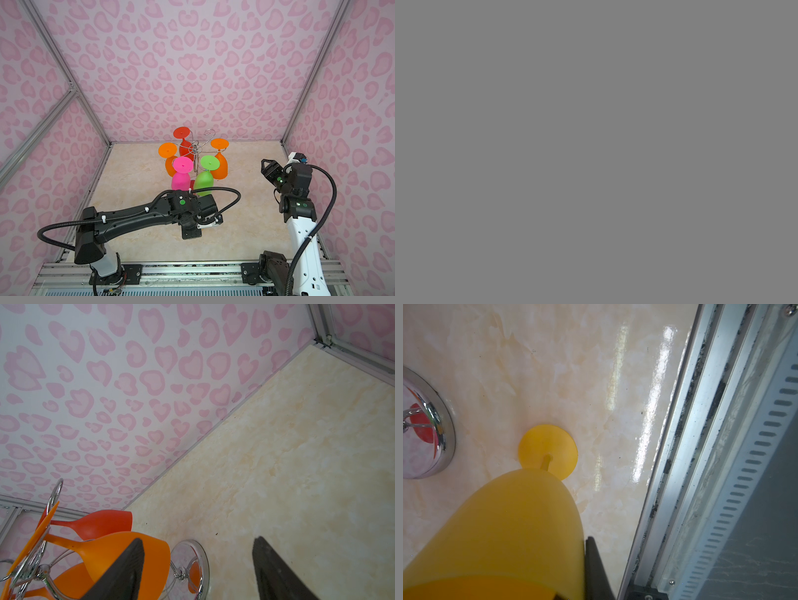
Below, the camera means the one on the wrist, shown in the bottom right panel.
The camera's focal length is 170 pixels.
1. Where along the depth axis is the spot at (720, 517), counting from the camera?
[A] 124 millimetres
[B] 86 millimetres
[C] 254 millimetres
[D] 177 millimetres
[C]
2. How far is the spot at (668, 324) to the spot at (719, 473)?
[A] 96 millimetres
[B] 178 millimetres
[B]
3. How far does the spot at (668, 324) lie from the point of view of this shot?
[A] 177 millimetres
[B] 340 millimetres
[A]
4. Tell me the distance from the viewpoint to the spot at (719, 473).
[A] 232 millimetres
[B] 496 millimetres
[A]
